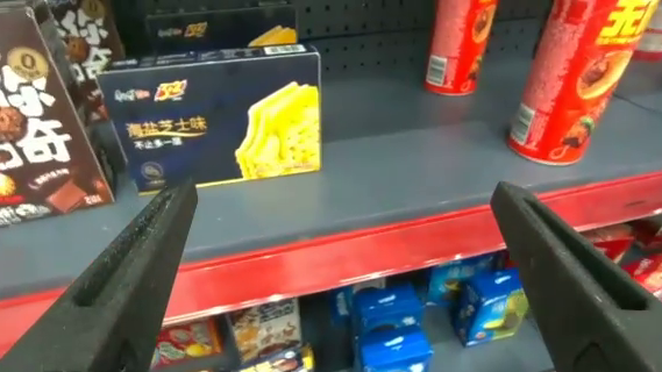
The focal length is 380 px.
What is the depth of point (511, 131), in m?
0.383
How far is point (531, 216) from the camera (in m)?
0.104
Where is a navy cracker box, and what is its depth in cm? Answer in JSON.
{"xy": [227, 116], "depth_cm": 30.0}
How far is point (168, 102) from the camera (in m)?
0.282
